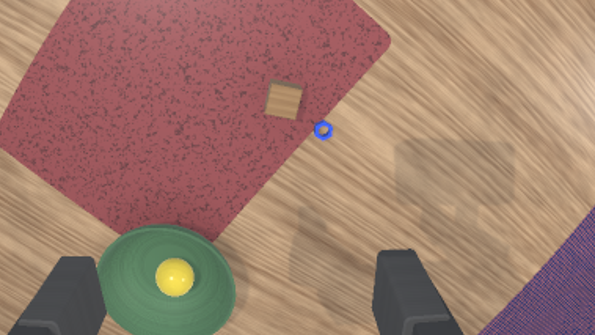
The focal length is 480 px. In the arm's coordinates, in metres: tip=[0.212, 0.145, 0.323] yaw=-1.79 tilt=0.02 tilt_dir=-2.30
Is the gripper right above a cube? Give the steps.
Cube: pixel (283, 99)
Spot straight below the gripper: (250, 79)
Gap right in the picture ≈ 0.029 m
Gap up in the picture ≈ -0.013 m
Picture right, in the arm's axes = (cos(yaw), sin(yaw)) = (cos(-1.79), sin(-1.79)) = (-0.217, -0.976)
Picture up, in the arm's axes = (-sin(yaw), cos(yaw)) = (0.976, -0.217)
Move = gap right * picture right + gap up * picture up = 0.029 * (-0.217, -0.976) + (-0.013) * (0.976, -0.217) = (-0.019, -0.025) m
Goal = tip + move = (0.212, 0.145) + (-0.019, -0.025) = (0.193, 0.120) m
Distance to move = sqrt((-0.019)^2 + (-0.025)^2) = 0.031 m
Lined up (within 0.02 m)? 0.031 >= 0.02, so no
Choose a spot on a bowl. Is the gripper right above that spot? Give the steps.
Bowl: pixel (145, 299)
Spot straight below the gripper: (250, 79)
Gap right in the picture ≈ -0.126 m
Gap up in the picture ≈ -0.230 m
Picture right, in the arm's axes = (cos(yaw), sin(yaw)) = (cos(-1.79), sin(-1.79)) = (-0.217, -0.976)
Picture up, in the arm's axes = (-sin(yaw), cos(yaw)) = (0.976, -0.217)
Move = gap right * picture right + gap up * picture up = -0.126 * (-0.217, -0.976) + (-0.230) * (0.976, -0.217) = (-0.197, 0.173) m
Goal = tip + move = (0.212, 0.145) + (-0.197, 0.173) = (0.015, 0.318) m
Distance to move = sqrt((-0.197)^2 + 0.173^2) = 0.262 m
Lined up (within 0.02 m)? 0.262 >= 0.02, so no
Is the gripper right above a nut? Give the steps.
Nut: pixel (322, 136)
Spot straight below the gripper: (250, 79)
Gap right in the picture ≈ 0.065 m
Gap up in the picture ≈ -0.053 m
Picture right, in the arm's axes = (cos(yaw), sin(yaw)) = (cos(-1.79), sin(-1.79)) = (-0.217, -0.976)
Picture up, in the arm's axes = (-sin(yaw), cos(yaw)) = (0.976, -0.217)
Move = gap right * picture right + gap up * picture up = 0.065 * (-0.217, -0.976) + (-0.053) * (0.976, -0.217) = (-0.066, -0.052) m
Goal = tip + move = (0.212, 0.145) + (-0.066, -0.052) = (0.146, 0.093) m
Distance to move = sqrt((-0.066)^2 + (-0.052)^2) = 0.084 m
Lined up (within 0.02 m)? 0.084 >= 0.02, so no
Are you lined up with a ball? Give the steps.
Ball: pixel (175, 277)
Spot straight below the gripper: (250, 79)
Gap right in the picture ≈ -0.081 m
Gap up in the picture ≈ -0.182 m
Picture right, in the arm's axes = (cos(yaw), sin(yaw)) = (cos(-1.79), sin(-1.79)) = (-0.217, -0.976)
Picture up, in the arm's axes = (-sin(yaw), cos(yaw)) = (0.976, -0.217)
Move = gap right * picture right + gap up * picture up = -0.081 * (-0.217, -0.976) + (-0.182) * (0.976, -0.217) = (-0.160, 0.119) m
Goal = tip + move = (0.212, 0.145) + (-0.160, 0.119) = (0.052, 0.264) m
Distance to move = sqrt((-0.160)^2 + 0.119^2) = 0.199 m
Lined up (within 0.02 m)? 0.199 >= 0.02, so no
